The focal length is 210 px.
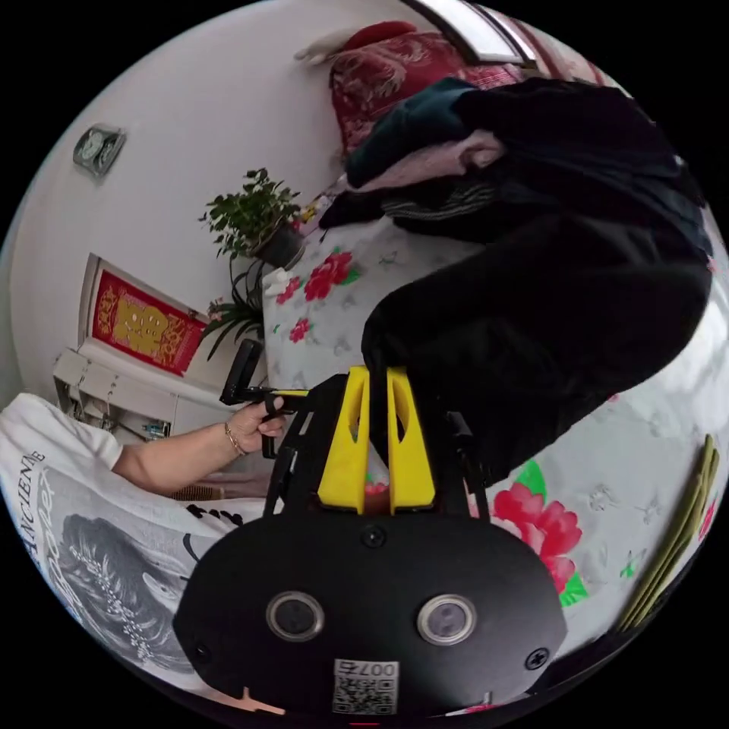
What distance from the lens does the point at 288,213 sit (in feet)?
2.487

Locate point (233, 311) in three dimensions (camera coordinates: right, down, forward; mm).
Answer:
(-932, -434, 1363)

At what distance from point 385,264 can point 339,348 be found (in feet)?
0.875

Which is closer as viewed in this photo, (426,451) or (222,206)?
(426,451)

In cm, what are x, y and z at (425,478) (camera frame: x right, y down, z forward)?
(2.1, 3.5, 6.3)

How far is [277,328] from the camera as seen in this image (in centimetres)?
73.2

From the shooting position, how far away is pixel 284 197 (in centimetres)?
70.9

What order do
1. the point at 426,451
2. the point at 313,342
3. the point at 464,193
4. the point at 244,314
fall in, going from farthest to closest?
the point at 244,314 → the point at 313,342 → the point at 464,193 → the point at 426,451

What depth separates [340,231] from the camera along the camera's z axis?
2.619 ft

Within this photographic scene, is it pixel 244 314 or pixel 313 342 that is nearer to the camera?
pixel 313 342

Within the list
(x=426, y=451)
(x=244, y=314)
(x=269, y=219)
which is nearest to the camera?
(x=426, y=451)

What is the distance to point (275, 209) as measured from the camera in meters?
0.742

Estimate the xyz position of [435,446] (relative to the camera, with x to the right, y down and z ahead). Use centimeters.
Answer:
(2.7, 2.7, 7.2)

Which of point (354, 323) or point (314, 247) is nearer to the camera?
point (354, 323)

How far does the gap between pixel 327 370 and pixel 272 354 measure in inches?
11.21

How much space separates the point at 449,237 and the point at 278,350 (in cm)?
60.3

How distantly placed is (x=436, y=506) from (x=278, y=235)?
41.32 inches

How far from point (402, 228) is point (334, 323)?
37.0 centimetres

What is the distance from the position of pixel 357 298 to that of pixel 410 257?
17.9cm

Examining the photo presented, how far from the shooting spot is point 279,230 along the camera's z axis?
783 millimetres

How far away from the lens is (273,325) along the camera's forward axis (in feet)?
2.500

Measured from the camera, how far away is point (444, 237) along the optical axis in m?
0.467

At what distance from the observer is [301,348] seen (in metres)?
0.598
